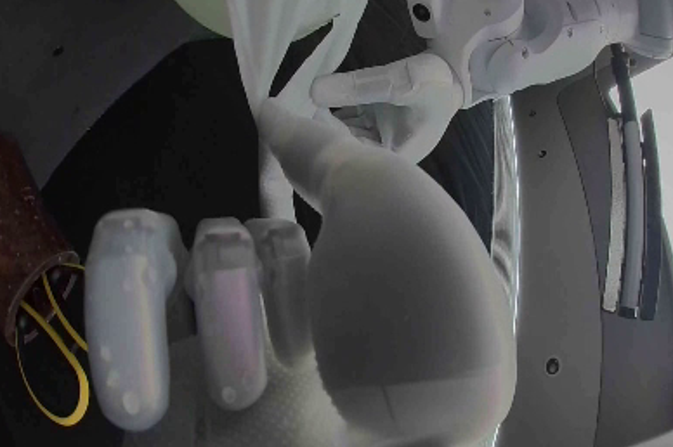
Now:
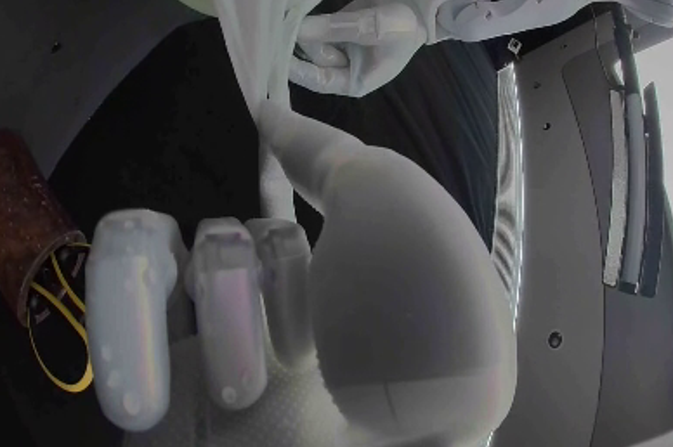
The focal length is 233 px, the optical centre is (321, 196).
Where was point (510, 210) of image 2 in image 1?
[506, 237]
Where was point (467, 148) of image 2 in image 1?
[464, 176]
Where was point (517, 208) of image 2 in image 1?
[513, 235]
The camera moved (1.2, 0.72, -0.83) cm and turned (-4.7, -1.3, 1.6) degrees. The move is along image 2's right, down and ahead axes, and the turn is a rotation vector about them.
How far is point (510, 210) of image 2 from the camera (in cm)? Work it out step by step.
In image 1: (506, 237)
Lens distortion: too large to triangulate
Depth ≈ 130.7 cm
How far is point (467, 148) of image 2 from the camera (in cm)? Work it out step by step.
In image 1: (464, 176)
Lens distortion: too large to triangulate
Depth ≈ 127.0 cm
